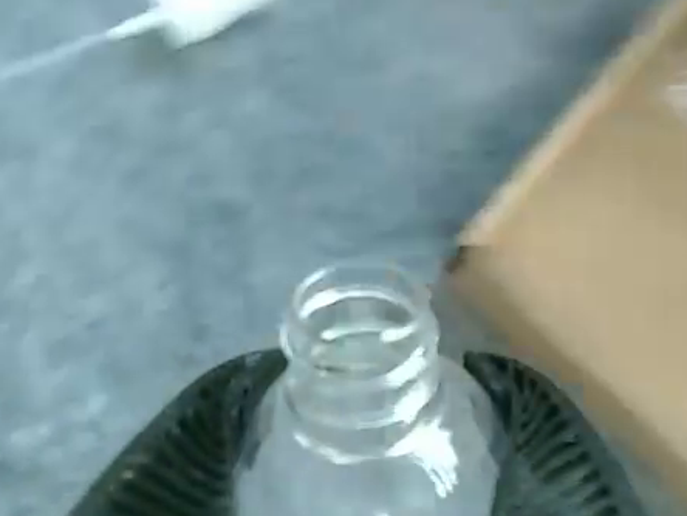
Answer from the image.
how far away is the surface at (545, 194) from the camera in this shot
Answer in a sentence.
From the viewpoint of this photo, the surface at (545, 194) is 244 millimeters away.
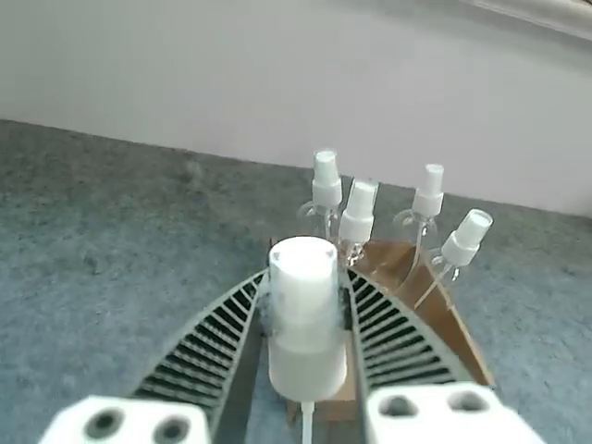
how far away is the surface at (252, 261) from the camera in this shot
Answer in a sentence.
From the viewpoint of this photo, the surface at (252, 261) is 396 millimeters away.
